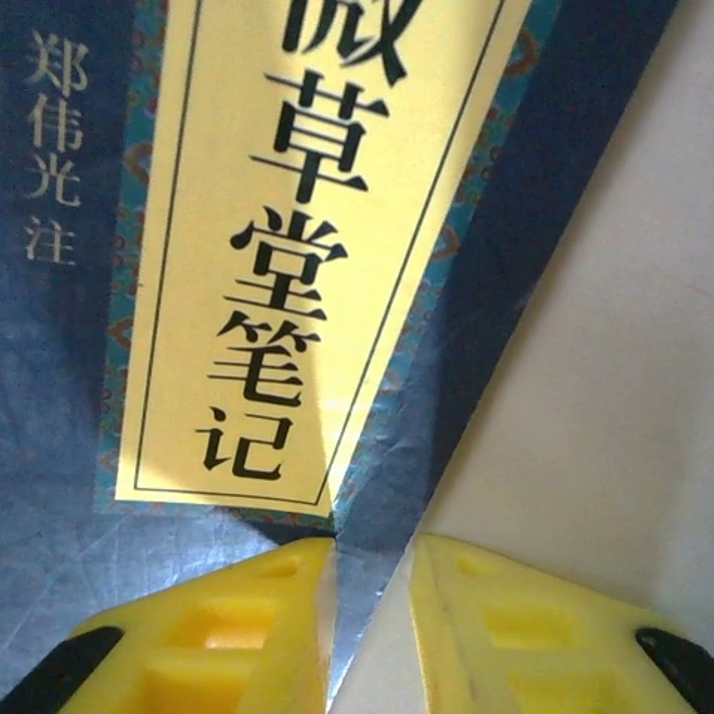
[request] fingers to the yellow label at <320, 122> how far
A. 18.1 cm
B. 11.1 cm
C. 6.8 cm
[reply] C
